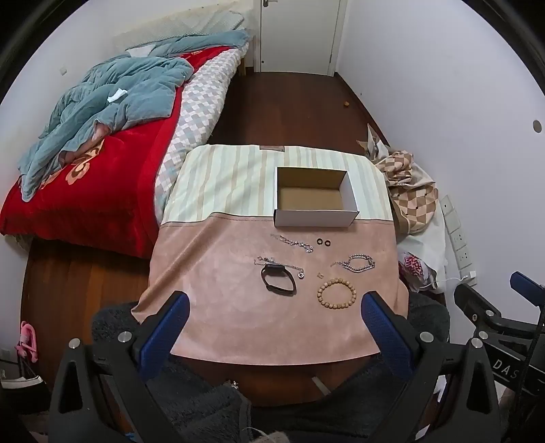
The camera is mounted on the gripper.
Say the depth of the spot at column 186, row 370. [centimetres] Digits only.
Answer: 30.5
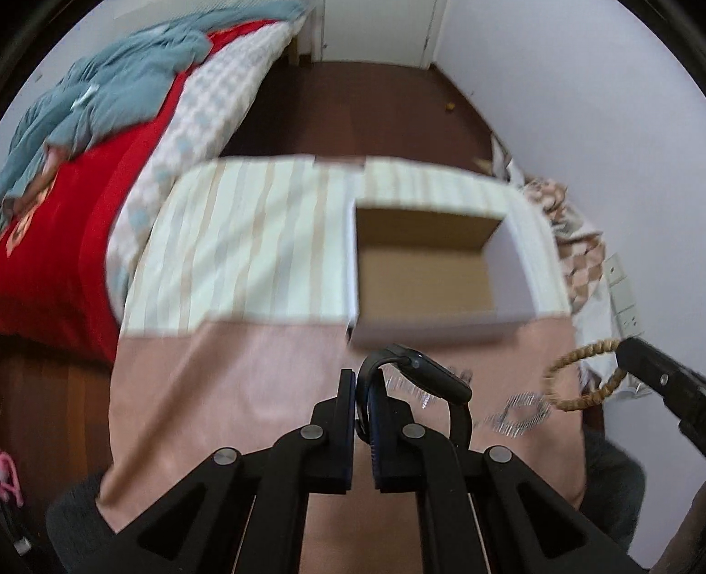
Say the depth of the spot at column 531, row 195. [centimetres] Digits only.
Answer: 64.5
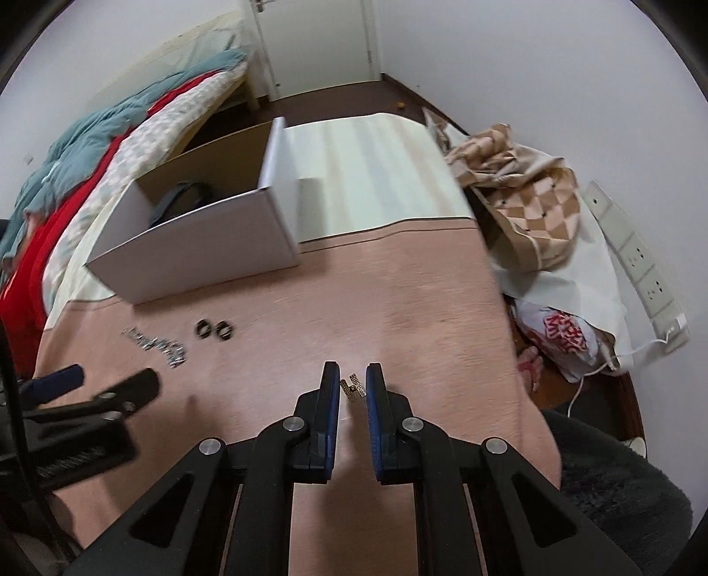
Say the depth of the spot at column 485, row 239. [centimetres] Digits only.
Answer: 61.0
